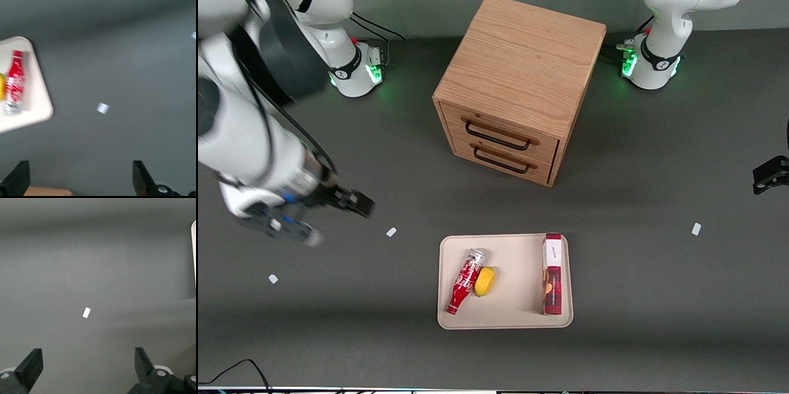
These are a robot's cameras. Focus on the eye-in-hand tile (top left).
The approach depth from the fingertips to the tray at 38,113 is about 41.2 cm.
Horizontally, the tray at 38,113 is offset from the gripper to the left.
